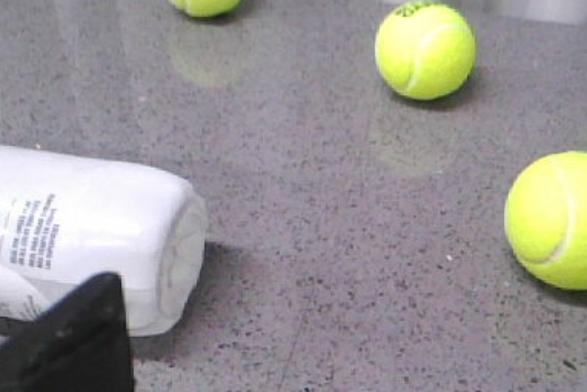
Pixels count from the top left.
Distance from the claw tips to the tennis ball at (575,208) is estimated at 25.0 cm.
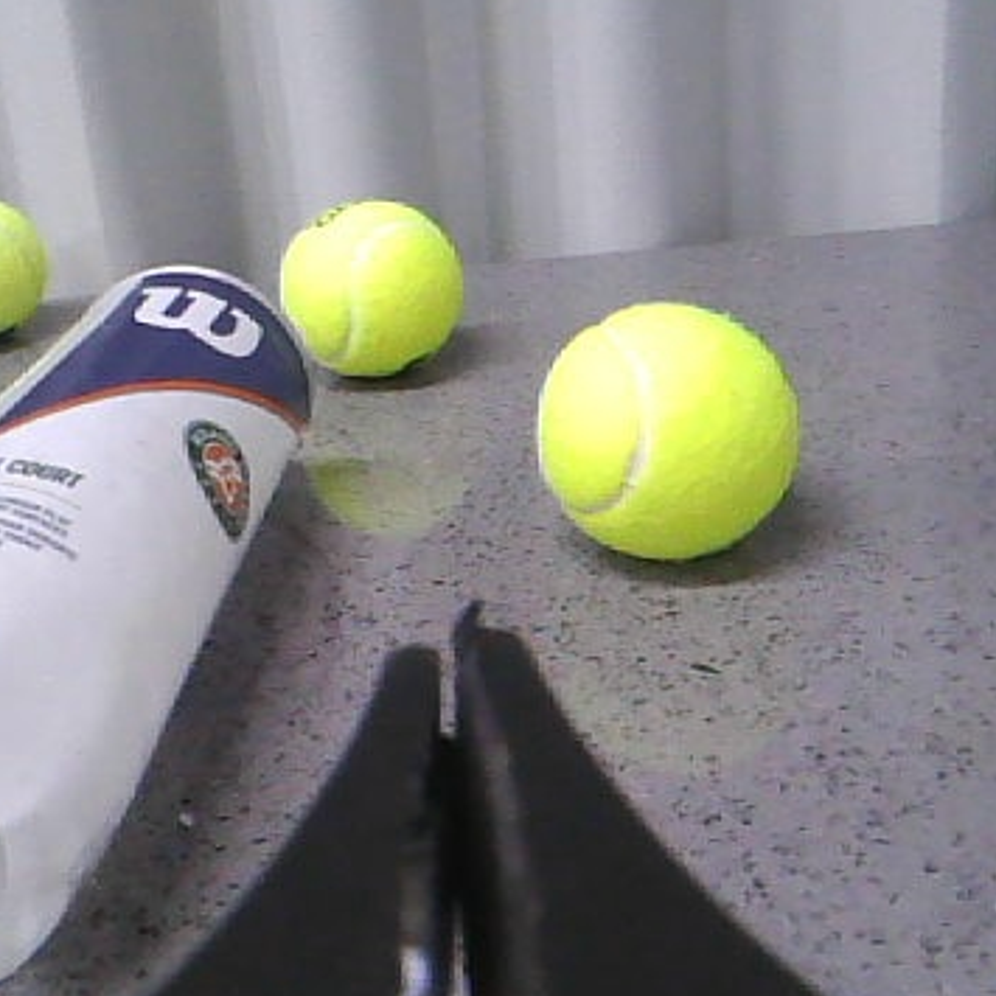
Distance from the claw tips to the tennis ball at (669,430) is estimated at 22.1 cm.
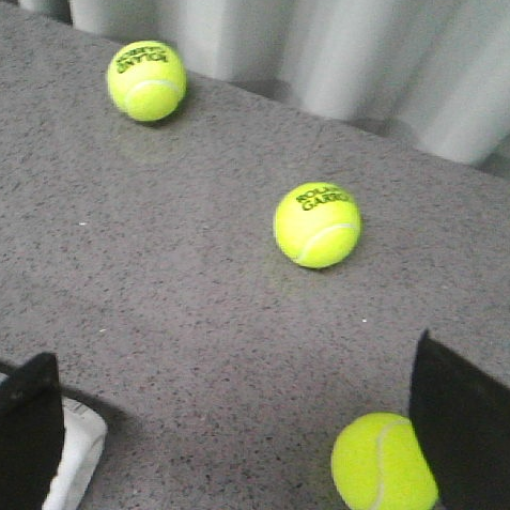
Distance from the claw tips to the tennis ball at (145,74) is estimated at 37.8 cm.
